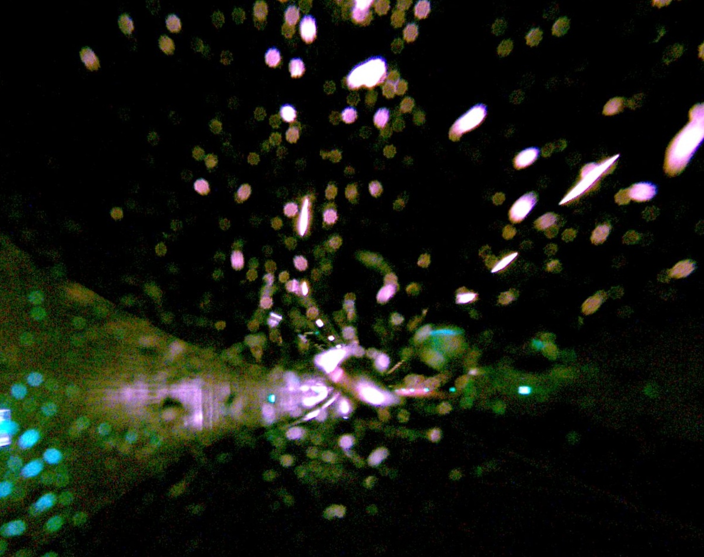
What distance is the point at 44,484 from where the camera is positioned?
16.6 feet

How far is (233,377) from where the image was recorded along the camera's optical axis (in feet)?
65.4

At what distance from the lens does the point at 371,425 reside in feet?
68.2

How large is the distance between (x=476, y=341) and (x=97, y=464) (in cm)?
3706

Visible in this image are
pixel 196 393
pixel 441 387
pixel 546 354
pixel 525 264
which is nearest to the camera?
pixel 196 393

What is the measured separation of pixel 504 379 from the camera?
32.5 m

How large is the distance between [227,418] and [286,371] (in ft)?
46.8

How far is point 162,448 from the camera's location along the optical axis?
410 inches

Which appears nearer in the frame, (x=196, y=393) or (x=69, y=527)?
(x=69, y=527)

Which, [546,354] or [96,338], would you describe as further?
[546,354]

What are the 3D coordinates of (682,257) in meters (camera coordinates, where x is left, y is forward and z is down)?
(-8.28, 14.67, -0.39)

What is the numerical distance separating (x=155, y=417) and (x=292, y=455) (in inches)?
192

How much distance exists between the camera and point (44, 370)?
5.41 meters

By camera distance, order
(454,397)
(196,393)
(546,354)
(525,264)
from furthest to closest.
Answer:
(454,397) → (546,354) → (525,264) → (196,393)

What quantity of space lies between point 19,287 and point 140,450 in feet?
15.5

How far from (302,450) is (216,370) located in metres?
5.16

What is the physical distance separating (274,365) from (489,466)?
66.2 ft

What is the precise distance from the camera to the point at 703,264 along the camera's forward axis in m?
13.8

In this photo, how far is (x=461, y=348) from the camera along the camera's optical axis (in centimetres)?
4752

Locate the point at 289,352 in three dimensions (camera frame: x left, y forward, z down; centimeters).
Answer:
(406, 3439, 476)

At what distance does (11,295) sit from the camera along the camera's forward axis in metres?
4.89

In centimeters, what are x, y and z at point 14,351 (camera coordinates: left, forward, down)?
(321, 485, 66)

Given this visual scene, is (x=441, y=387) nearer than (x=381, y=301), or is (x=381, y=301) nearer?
(x=381, y=301)
